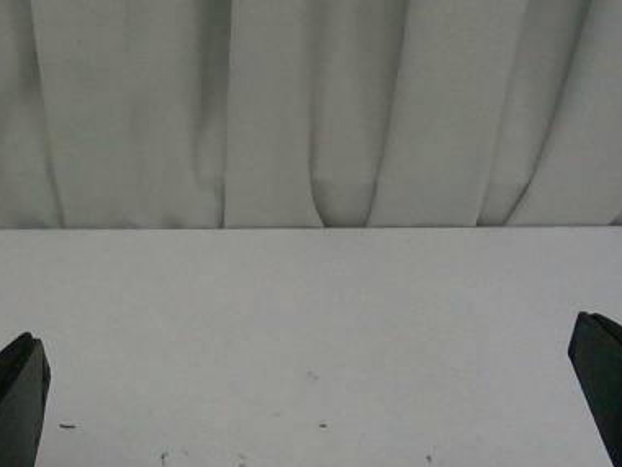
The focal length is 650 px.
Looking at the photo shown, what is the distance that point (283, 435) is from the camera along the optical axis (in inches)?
16.34

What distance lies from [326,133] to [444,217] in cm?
14.2

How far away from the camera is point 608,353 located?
9.9 centimetres

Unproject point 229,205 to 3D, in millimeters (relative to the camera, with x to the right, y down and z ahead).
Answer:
(-73, -25, 579)

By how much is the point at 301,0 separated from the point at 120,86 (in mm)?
152

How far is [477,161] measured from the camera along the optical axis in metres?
0.561

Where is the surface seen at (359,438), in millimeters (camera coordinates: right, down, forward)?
(29, 126, 418)

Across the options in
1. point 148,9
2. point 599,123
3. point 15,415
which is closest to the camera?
point 15,415

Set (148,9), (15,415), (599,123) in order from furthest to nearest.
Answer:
1. (599,123)
2. (148,9)
3. (15,415)

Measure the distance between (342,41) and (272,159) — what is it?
0.113m

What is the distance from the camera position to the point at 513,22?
474 mm

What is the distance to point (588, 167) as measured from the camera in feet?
1.903

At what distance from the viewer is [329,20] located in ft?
1.579

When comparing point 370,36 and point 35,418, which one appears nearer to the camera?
point 35,418

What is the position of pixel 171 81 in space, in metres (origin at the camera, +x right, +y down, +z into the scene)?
(-0.108, -0.118, 0.489)

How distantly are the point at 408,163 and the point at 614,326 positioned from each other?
46.6cm

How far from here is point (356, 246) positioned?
23.32 inches

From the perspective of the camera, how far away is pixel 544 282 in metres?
0.566

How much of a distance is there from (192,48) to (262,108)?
0.237ft

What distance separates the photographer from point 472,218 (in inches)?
24.08

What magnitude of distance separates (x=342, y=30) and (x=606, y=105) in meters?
0.216

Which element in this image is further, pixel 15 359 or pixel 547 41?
pixel 547 41
